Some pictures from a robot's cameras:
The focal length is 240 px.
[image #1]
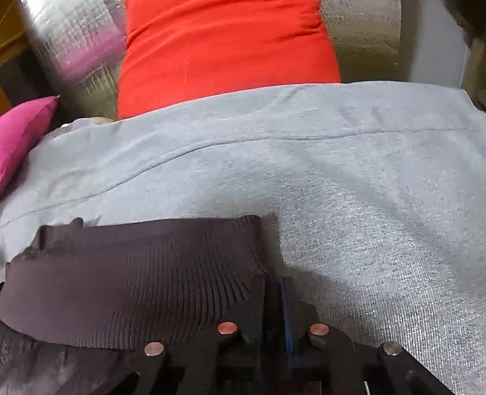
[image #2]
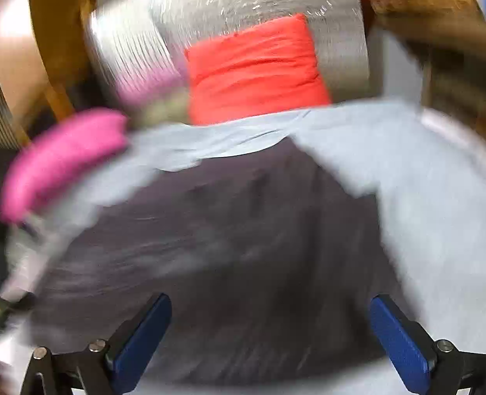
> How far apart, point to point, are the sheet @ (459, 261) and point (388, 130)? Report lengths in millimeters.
292
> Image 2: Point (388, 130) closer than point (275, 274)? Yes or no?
no
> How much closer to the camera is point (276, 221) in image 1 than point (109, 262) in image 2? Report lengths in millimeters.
131
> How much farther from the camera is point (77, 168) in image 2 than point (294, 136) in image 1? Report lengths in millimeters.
262
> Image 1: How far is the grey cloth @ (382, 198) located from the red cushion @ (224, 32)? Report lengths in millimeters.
325
